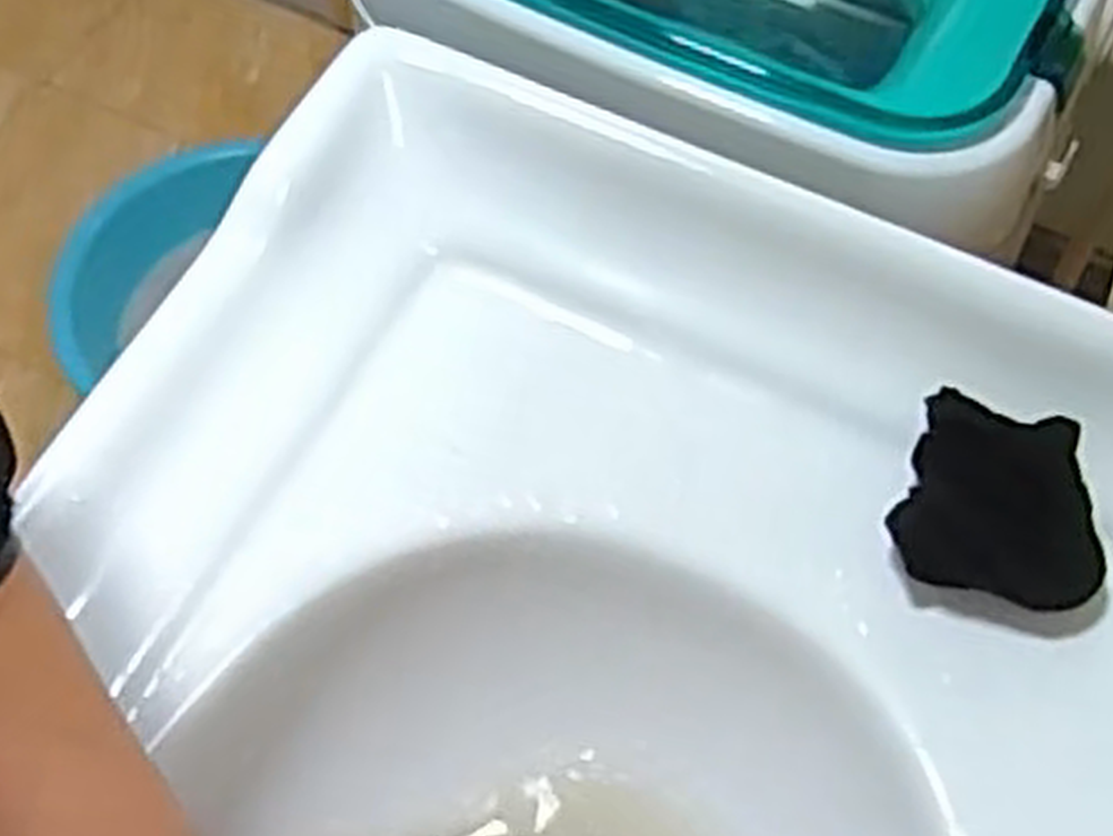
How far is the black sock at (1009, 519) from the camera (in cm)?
50.6
